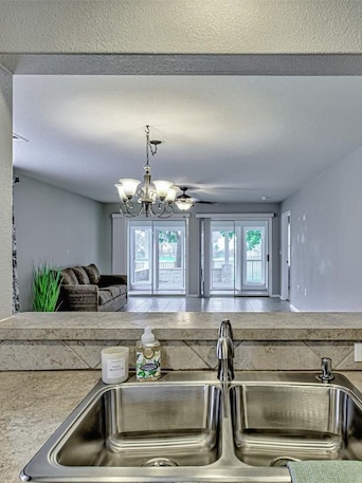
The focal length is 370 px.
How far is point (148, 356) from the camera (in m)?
1.288
